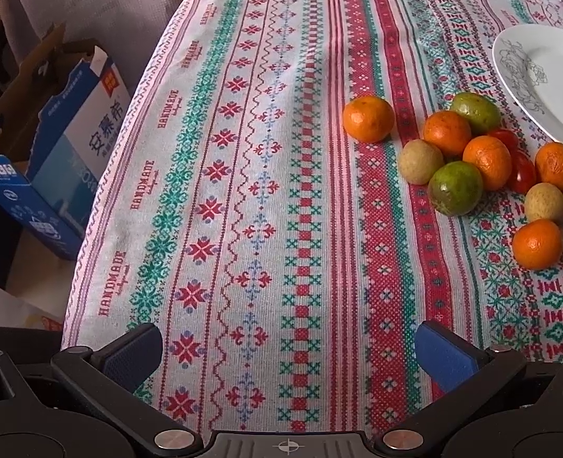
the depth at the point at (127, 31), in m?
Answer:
approximately 0.52 m
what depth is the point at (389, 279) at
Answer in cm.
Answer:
approximately 19 cm
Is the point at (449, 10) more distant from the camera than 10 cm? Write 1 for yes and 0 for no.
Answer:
1
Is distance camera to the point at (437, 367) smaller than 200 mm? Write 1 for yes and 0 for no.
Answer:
1
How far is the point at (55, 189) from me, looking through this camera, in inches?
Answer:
approximately 17 in
